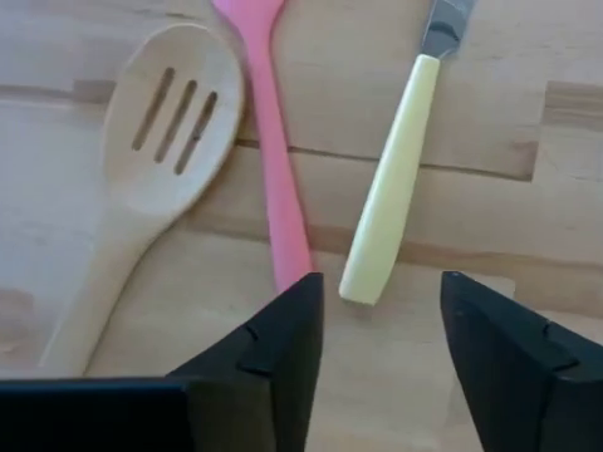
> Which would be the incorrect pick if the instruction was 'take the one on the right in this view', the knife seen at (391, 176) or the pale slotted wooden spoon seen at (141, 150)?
The pale slotted wooden spoon
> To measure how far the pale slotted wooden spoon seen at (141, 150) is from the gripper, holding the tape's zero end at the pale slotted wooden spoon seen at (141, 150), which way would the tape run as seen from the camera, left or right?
Right
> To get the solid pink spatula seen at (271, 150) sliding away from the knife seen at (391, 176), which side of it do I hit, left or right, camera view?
Right
